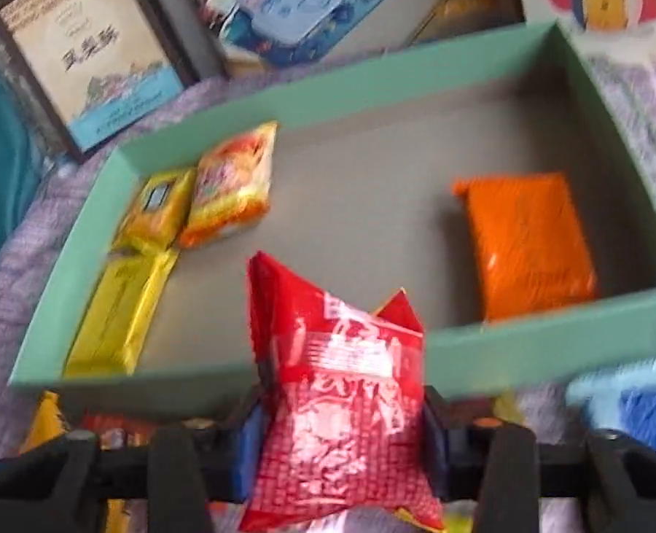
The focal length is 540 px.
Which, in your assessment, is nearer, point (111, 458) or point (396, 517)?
point (111, 458)

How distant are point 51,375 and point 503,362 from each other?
0.292m

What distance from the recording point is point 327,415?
0.129 m

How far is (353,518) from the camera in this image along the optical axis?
0.233 meters

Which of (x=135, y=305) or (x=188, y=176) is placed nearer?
(x=135, y=305)

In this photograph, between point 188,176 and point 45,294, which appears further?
point 188,176

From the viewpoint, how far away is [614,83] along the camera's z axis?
34.7cm

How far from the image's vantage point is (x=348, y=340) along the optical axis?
13.8cm

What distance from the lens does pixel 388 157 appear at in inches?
14.95

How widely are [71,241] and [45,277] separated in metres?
0.099

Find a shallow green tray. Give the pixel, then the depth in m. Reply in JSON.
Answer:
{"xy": [540, 340], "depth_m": 0.208}

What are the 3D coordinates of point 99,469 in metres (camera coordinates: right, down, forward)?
(-0.040, 0.035, 0.083)

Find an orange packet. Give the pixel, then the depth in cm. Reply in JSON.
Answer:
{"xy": [530, 243], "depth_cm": 26.1}

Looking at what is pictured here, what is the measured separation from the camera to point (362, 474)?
0.124 metres

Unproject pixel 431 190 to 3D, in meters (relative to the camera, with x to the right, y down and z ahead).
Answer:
(0.067, -0.049, 0.343)

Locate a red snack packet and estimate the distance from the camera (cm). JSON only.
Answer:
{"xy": [344, 385], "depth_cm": 13.2}

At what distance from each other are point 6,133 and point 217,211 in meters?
0.423

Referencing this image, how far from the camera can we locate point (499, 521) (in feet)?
0.204

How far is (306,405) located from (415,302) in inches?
6.79

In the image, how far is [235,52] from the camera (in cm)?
53.8
